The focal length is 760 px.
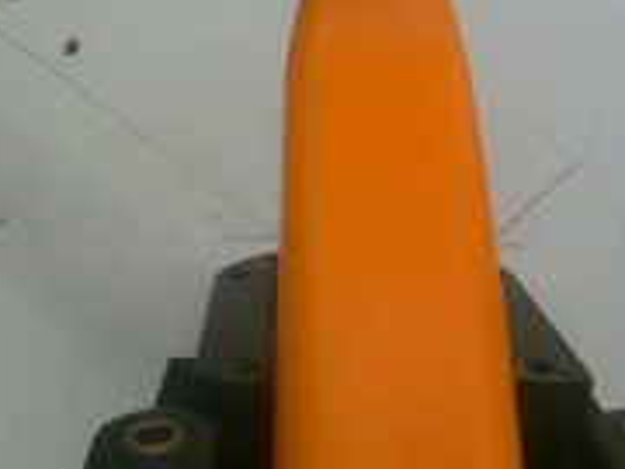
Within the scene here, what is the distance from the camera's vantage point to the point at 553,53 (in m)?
0.258

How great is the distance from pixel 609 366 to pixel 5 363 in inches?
6.09

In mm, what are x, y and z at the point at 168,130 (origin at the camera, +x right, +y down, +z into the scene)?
(-44, -31, 229)

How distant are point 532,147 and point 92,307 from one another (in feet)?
0.456

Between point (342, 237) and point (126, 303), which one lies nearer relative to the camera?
point (342, 237)

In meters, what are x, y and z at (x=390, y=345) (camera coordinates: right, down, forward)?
(0.008, 0.011, 0.076)

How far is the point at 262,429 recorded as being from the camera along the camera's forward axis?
0.258ft

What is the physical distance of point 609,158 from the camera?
23.5 cm

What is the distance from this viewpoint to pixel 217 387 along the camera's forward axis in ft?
0.260

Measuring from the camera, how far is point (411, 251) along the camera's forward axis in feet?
0.267

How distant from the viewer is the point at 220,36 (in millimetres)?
252

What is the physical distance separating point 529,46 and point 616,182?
5.8cm

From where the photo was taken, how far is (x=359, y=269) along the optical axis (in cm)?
8.0

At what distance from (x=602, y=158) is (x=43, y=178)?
0.549 feet

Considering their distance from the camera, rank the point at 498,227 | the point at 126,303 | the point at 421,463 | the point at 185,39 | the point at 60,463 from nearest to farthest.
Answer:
the point at 421,463
the point at 60,463
the point at 126,303
the point at 498,227
the point at 185,39

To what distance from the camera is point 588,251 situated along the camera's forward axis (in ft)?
0.708

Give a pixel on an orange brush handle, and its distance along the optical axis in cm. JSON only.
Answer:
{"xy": [383, 314], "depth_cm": 7.8}
